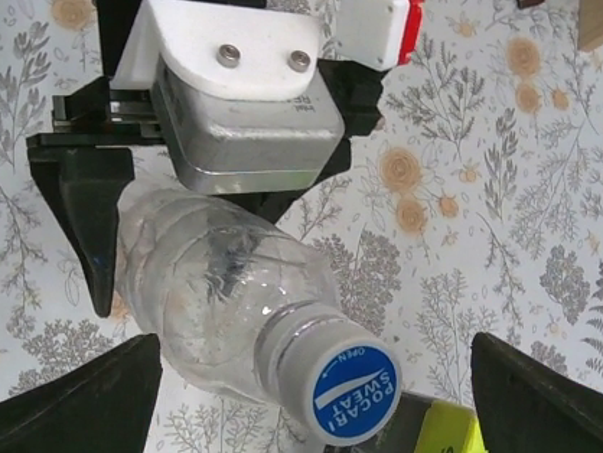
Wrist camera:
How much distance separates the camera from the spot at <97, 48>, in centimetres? Estimated at 43.7 cm.
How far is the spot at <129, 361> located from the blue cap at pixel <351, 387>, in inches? 2.1 in
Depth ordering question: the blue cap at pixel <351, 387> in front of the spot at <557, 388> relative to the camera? nope
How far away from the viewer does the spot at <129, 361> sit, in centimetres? 12.4 cm, roughly.
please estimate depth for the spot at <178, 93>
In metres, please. It's 0.143 m away.
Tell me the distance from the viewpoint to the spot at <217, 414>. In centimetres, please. The camera is 41.9 cm from the spot at <217, 414>.
